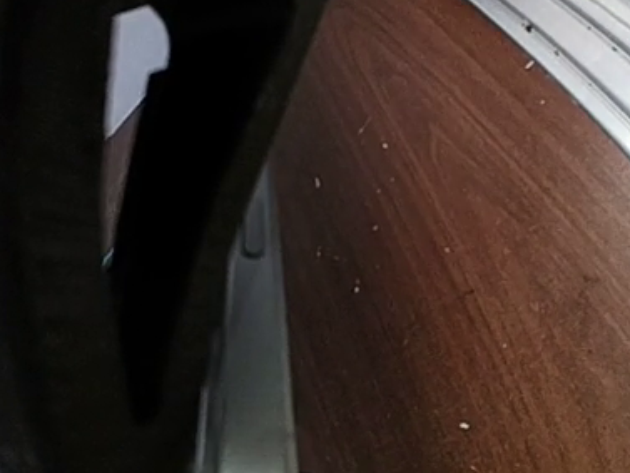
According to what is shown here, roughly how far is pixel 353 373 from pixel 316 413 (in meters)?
0.037

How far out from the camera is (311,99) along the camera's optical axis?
0.484 meters

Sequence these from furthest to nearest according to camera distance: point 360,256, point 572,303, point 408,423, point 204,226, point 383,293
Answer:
point 360,256 > point 383,293 > point 408,423 > point 572,303 > point 204,226

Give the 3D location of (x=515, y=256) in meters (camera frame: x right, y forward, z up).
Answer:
(0.114, 0.307, -0.012)

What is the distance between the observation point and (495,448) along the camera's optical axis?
0.272 meters

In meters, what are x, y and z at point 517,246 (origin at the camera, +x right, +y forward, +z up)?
(0.116, 0.309, -0.006)

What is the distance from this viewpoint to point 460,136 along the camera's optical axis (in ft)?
1.192

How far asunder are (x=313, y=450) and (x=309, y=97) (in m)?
0.296

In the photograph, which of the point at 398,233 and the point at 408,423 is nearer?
the point at 408,423

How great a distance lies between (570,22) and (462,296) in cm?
19.4

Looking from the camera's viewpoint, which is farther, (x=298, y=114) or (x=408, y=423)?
(x=298, y=114)

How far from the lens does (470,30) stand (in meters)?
0.391

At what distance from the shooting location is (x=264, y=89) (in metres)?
0.062

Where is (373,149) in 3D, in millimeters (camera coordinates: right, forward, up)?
(44, 413, 64)

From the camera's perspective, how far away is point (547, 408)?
0.262 metres

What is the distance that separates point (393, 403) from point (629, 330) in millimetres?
141

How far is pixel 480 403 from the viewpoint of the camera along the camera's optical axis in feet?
0.945

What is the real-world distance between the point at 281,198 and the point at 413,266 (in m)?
0.149

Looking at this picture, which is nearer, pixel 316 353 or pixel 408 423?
pixel 408 423

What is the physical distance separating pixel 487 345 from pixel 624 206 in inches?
4.17

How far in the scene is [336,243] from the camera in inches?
15.84

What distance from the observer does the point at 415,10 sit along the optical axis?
1.436 feet

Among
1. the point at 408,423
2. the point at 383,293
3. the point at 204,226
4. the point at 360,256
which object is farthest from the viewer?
the point at 360,256
